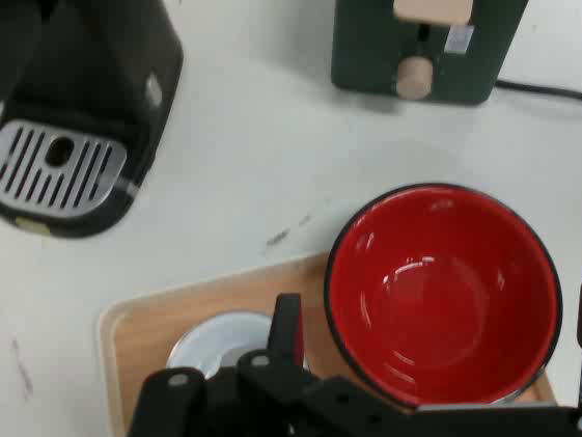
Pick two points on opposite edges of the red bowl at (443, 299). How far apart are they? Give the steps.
Actual size ≈ 15.5 cm
Opposite edges: (325, 299), (559, 288)
Size in pixels = √((559 - 325)² + (299 - 288)²) = 234 px
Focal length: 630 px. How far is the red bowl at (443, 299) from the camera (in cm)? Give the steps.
Distance = focal length · actual size / size in pixels = 630 · 15.5 / 234 = 41.7 cm
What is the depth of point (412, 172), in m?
0.513
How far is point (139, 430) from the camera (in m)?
0.112
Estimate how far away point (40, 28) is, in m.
0.378
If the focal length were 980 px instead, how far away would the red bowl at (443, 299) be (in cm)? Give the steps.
Distance = focal length · actual size / size in pixels = 980 · 15.5 / 234 = 64.9 cm
